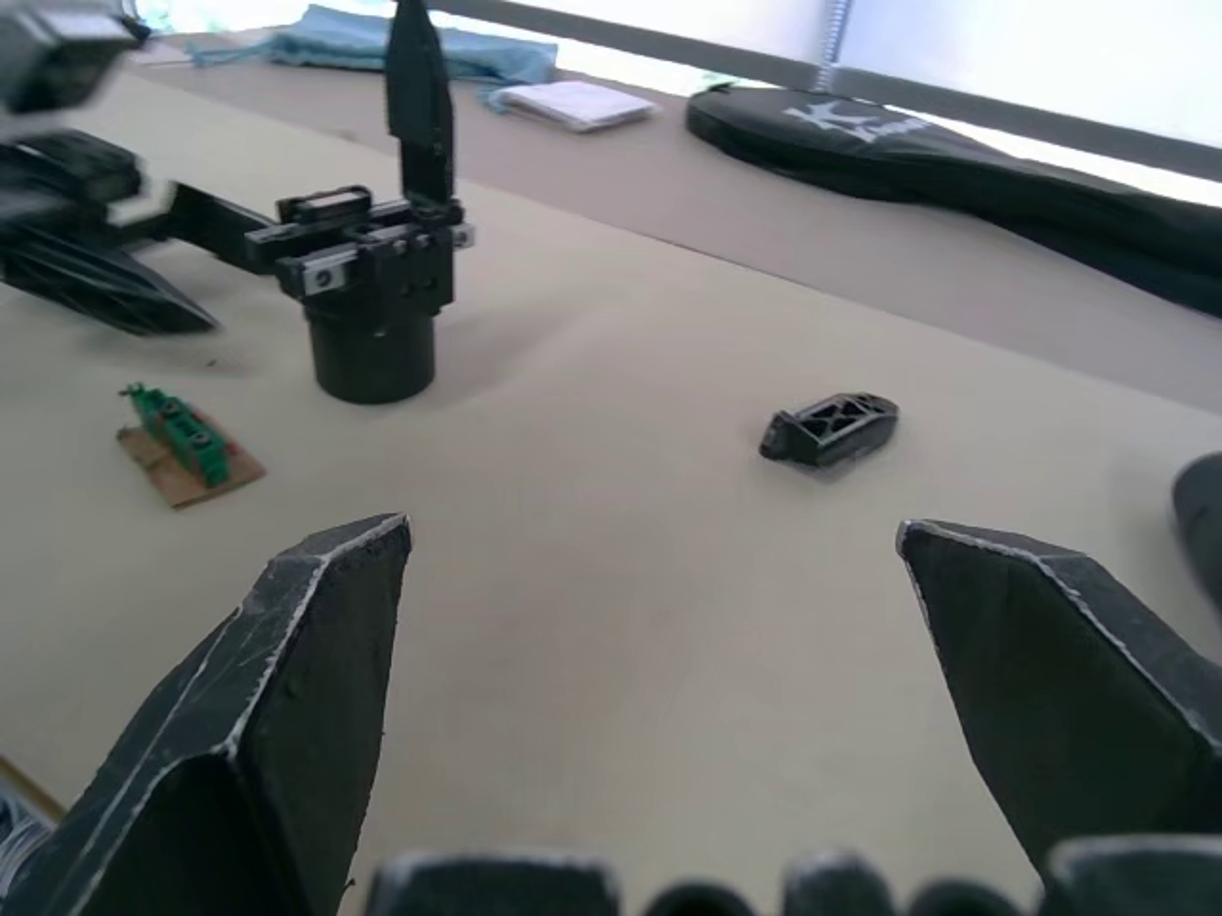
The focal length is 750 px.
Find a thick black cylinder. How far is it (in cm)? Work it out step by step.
Location: (363, 367)
Endpoints: (315, 364), (434, 358)
Apparent size = sqrt((434 - 315)**2 + (364 - 358)**2) = 119 px
Actual size ~ 4.4 cm
Distance = focal length * actual size / apparent size = 750 * 4.4 / 119 = 27.7 cm
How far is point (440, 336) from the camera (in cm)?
33.6
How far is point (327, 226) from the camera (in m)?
0.26
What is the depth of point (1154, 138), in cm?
76.9
